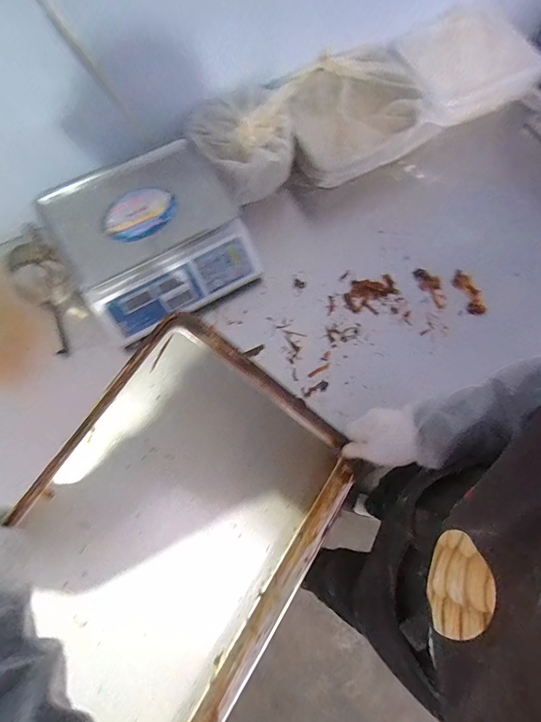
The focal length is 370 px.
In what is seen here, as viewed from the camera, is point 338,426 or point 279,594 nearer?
point 279,594

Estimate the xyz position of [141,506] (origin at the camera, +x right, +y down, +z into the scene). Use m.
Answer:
(-0.177, 0.199, 0.502)

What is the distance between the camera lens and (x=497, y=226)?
36.78 inches

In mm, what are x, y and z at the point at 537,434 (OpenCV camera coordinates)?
(216, 59, 296)

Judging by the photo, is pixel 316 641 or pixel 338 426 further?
pixel 316 641

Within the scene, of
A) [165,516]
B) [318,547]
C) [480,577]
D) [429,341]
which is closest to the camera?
[480,577]

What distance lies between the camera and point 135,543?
0.51 meters

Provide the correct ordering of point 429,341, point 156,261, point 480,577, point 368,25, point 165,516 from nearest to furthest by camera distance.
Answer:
point 480,577
point 165,516
point 156,261
point 429,341
point 368,25

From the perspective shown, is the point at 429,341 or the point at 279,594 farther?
the point at 429,341

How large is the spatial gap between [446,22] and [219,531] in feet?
3.87

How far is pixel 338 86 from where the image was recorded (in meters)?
0.86

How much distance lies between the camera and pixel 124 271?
2.271ft

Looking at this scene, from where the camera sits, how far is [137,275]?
694 millimetres

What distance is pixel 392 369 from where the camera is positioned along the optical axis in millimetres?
755

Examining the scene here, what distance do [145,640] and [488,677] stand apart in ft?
1.49

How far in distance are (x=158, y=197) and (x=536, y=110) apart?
1004mm

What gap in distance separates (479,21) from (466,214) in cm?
39.1

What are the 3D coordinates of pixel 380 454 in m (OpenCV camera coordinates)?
(0.164, 0.139, 0.546)

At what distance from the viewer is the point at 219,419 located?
549 millimetres

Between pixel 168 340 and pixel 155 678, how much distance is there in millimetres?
476

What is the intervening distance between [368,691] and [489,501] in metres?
1.44

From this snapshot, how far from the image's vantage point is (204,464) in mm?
543

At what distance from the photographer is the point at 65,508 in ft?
1.48
